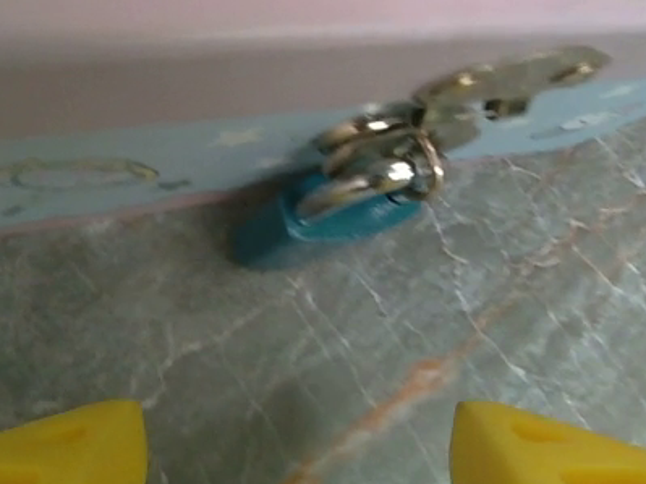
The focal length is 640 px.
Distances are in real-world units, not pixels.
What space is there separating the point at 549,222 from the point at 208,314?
8.2 centimetres

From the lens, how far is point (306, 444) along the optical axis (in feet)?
0.380

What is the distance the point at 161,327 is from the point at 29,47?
3.09 inches

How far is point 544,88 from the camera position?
0.068 meters

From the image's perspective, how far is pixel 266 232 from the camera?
0.336 feet

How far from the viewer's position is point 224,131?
6.5 centimetres

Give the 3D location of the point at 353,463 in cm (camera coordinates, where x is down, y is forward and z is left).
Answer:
(4.0, 11.9, -0.5)

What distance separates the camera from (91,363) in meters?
0.103

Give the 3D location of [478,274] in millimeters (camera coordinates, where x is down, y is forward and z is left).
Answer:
(7, 138, -33)

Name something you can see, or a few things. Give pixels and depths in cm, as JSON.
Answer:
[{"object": "pale metallic key", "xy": [512, 80], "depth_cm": 6.3}, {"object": "pastel-blue tin", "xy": [23, 185], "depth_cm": 6.9}, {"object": "tiny teal padlock", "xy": [323, 219], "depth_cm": 9.3}]

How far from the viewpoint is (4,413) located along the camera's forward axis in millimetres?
97

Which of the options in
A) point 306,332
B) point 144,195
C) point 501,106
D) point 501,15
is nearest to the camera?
point 501,15

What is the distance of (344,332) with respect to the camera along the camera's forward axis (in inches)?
4.82

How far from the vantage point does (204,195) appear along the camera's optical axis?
0.347 ft

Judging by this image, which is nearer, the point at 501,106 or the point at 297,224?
the point at 501,106

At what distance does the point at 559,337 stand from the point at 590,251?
2.3 cm

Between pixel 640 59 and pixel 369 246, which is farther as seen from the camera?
pixel 369 246

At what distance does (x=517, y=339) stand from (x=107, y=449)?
3.57 inches
